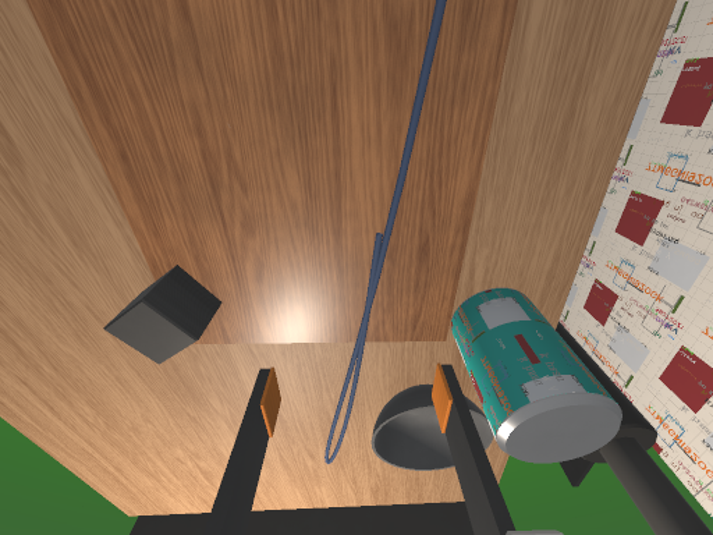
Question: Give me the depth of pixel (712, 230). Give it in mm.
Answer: 420 mm

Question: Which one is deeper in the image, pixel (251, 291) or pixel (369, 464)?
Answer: pixel (369, 464)

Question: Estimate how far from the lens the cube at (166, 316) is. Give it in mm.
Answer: 206 mm

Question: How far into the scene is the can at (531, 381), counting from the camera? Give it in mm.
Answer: 173 mm

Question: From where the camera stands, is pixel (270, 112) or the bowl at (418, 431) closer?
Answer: pixel (270, 112)

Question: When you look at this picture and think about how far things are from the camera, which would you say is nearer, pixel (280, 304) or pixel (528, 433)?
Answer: pixel (528, 433)

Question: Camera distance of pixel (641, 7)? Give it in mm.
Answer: 155 mm

